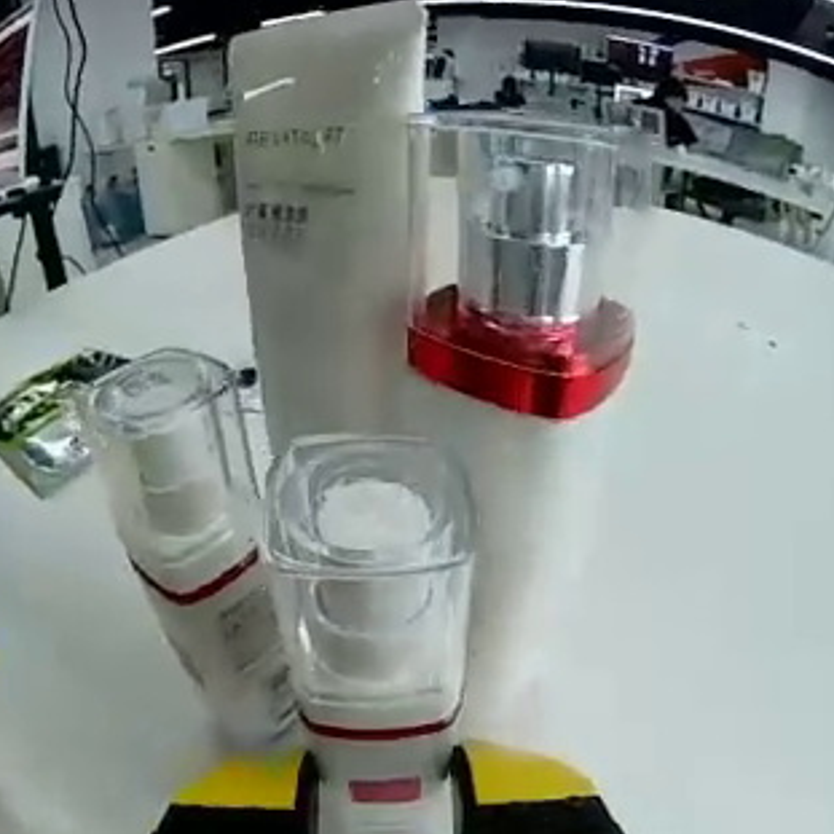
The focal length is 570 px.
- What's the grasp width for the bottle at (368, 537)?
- About 2.8 cm, judging by the image.
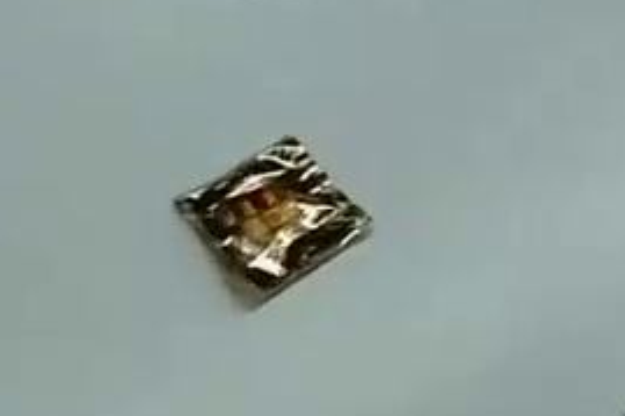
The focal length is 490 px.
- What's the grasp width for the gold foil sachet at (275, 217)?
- About 5.9 cm, judging by the image.
